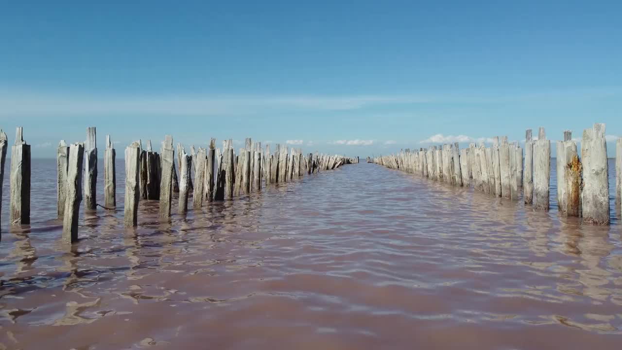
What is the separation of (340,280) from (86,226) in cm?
534

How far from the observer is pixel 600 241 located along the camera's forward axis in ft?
19.4

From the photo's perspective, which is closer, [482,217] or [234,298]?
[234,298]

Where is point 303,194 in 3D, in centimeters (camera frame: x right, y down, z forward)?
(-23, 59, 1380)

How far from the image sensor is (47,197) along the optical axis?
13.1 metres

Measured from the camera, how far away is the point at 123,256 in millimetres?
5285

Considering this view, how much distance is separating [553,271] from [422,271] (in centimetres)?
131

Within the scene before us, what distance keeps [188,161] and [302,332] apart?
685cm

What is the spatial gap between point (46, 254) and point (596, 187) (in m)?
7.98

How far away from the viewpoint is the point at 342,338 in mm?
2920

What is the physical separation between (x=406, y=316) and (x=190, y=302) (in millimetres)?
1705

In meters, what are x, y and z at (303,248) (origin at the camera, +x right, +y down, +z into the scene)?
(-0.09, 0.92, 5.60)

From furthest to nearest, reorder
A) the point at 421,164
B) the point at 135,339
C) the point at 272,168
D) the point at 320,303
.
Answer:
1. the point at 421,164
2. the point at 272,168
3. the point at 320,303
4. the point at 135,339

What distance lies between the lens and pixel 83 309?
346 cm

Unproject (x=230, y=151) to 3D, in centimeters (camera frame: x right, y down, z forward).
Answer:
(-215, -61, 1189)

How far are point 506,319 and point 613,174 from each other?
106 feet

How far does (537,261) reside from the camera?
484 cm

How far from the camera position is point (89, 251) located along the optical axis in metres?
5.57

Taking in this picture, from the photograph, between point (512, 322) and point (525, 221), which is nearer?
point (512, 322)

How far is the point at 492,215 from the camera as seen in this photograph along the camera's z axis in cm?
851

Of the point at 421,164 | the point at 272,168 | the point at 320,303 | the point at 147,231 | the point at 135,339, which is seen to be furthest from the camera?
the point at 421,164

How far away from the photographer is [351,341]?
2.85 metres

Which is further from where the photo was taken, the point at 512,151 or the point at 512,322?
the point at 512,151
